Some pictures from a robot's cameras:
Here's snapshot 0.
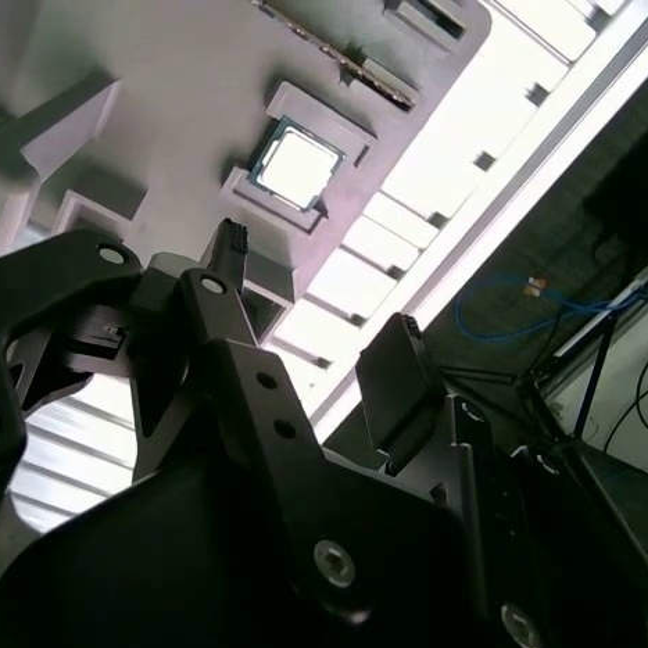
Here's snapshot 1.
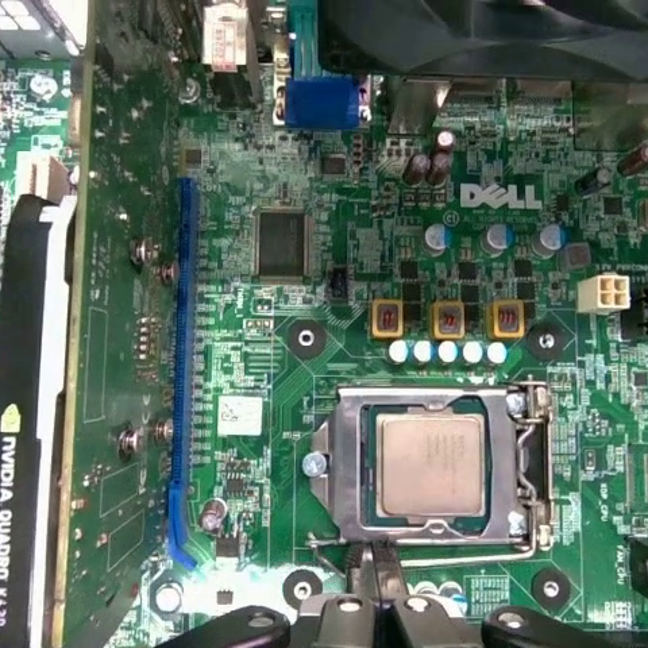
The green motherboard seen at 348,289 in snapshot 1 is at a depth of 7 inches.
